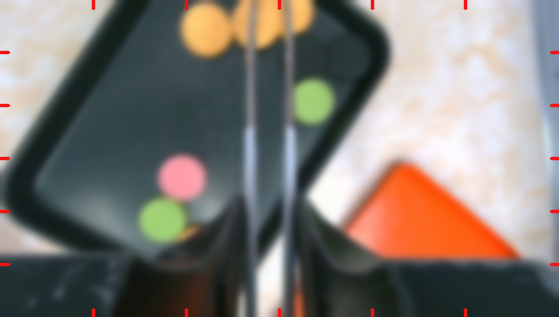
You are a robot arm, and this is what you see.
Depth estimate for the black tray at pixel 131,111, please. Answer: 278 millimetres
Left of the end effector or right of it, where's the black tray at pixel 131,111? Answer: left
